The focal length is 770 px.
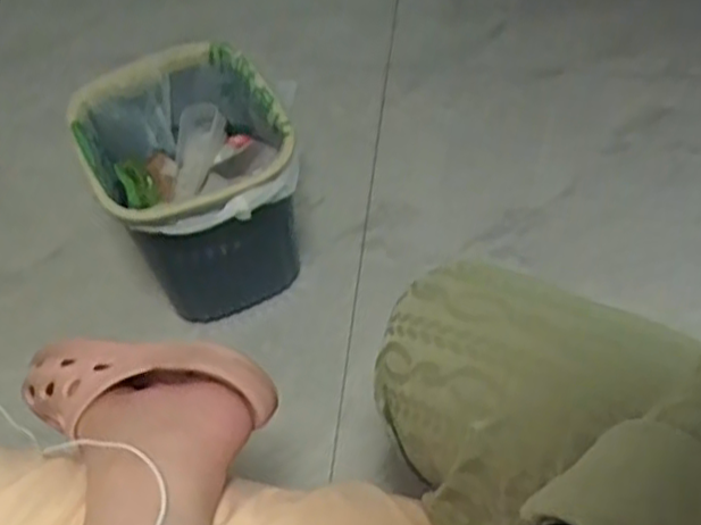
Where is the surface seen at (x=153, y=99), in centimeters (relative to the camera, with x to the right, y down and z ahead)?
(-25.6, -21.2, 99.2)

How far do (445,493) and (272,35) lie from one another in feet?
3.530

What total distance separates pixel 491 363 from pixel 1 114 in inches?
48.99

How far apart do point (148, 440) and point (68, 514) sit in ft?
0.249

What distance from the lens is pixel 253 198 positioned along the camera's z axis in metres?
0.879

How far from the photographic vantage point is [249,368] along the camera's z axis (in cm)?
55.6

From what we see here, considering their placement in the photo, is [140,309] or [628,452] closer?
[628,452]

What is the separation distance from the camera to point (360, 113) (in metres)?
1.338

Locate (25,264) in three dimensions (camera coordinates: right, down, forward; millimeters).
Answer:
(-500, 3, 1176)

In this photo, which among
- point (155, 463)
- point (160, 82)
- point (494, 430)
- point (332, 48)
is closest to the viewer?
point (494, 430)

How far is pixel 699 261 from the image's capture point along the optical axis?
122.7 cm

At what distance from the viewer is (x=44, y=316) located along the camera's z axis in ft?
3.712

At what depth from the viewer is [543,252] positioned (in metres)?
1.154

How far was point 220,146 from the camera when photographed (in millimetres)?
1014

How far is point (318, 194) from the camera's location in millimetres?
1202

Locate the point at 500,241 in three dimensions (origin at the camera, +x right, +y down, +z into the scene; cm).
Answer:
(22.6, -3.2, 115.1)

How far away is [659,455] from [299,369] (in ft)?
2.725

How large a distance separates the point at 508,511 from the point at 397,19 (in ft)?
4.026

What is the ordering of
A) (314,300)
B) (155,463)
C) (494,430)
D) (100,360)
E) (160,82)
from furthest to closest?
(314,300)
(160,82)
(100,360)
(155,463)
(494,430)

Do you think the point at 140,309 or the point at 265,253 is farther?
the point at 140,309

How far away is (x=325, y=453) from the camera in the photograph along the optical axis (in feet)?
3.361

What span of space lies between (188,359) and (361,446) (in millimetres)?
496
